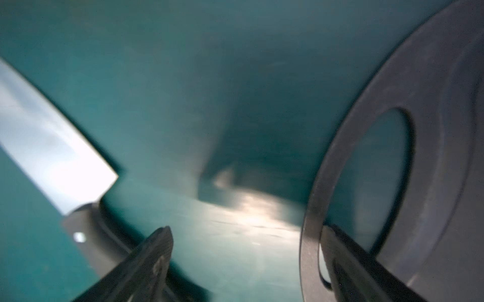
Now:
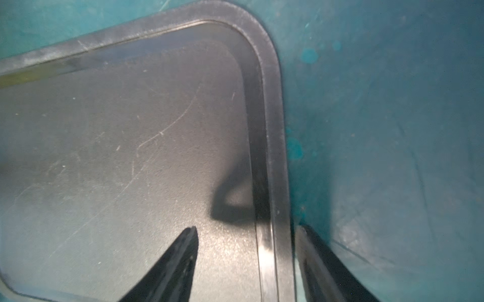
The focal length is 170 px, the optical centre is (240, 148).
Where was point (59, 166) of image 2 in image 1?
out of view
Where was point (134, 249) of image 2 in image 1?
out of view
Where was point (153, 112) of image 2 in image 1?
out of view
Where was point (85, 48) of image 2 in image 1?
out of view
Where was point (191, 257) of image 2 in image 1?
on the gripper
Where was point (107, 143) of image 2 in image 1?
out of view
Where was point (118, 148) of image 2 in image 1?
out of view
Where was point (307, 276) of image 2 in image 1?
on the gripper
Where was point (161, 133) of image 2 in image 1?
out of view
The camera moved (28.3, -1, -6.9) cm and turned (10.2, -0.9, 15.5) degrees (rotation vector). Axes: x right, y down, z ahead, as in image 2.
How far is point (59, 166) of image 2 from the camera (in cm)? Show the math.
In image 1: out of view, so can't triangulate
Estimated depth: about 12.9 cm
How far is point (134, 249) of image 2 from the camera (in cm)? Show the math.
In image 1: out of view, so can't triangulate
Estimated depth: about 12.1 cm
